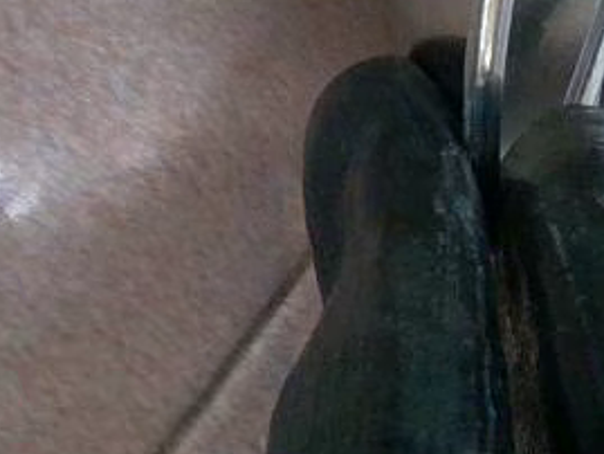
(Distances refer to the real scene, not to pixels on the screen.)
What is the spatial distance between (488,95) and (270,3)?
0.179ft

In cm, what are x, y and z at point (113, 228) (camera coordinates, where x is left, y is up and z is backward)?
(2.1, 0.0, -10.8)

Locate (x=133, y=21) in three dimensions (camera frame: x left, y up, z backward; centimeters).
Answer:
(2.1, 2.6, -11.4)

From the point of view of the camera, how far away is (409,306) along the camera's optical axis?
62 millimetres

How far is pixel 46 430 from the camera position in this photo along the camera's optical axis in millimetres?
100

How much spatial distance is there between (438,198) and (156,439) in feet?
0.168

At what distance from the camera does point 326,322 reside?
0.068m

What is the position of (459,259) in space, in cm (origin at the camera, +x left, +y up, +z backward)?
(-1.2, -0.2, -6.6)

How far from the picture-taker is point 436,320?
6.1 centimetres

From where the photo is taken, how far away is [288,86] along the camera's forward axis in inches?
5.12

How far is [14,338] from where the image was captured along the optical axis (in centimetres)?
9.9

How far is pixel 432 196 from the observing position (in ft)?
0.239

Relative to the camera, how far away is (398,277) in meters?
0.064

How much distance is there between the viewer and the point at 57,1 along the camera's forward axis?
107 mm
